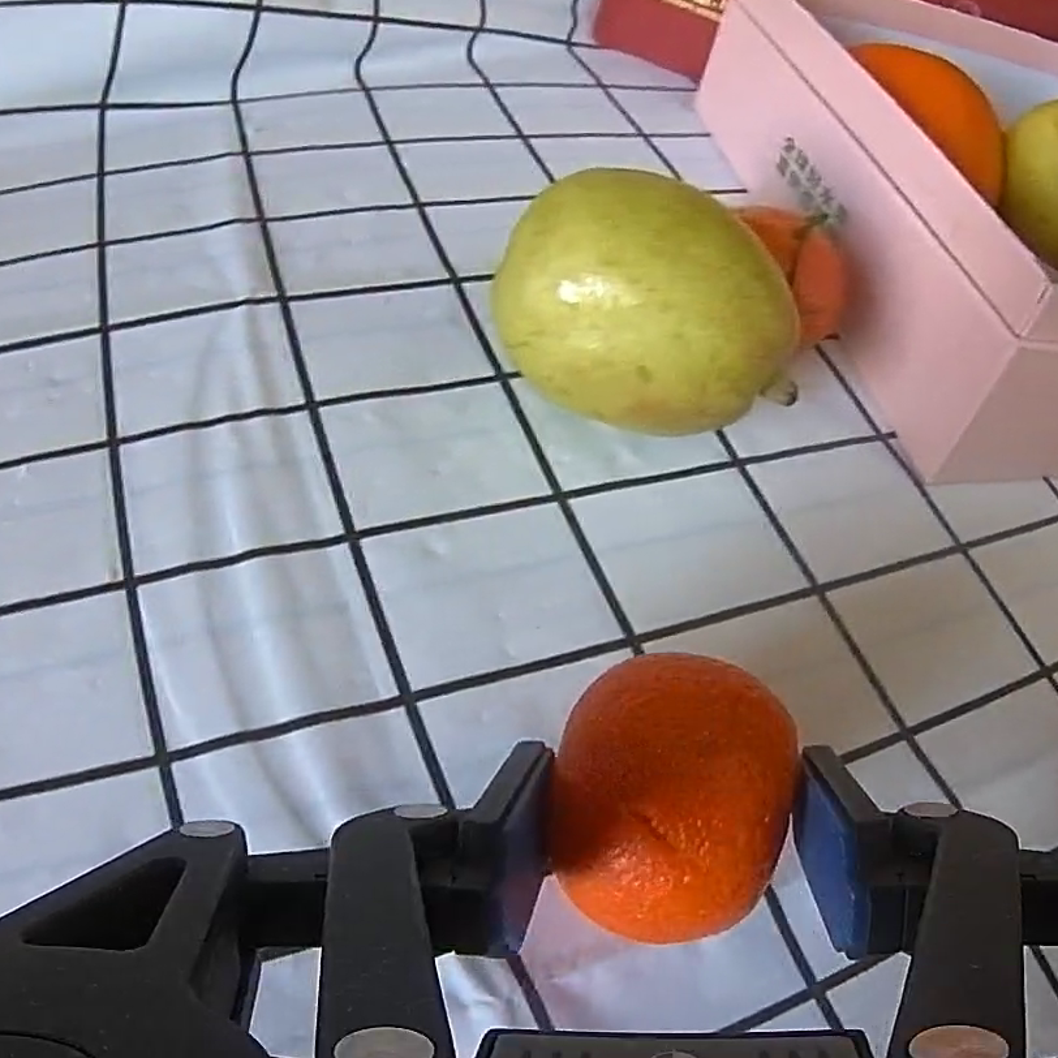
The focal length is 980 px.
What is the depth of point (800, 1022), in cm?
15.7
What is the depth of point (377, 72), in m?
0.323
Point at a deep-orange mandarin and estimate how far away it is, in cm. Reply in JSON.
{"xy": [674, 800], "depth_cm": 12.5}
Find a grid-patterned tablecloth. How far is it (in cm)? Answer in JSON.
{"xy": [14, 482], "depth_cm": 17.9}
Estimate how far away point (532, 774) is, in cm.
12.5
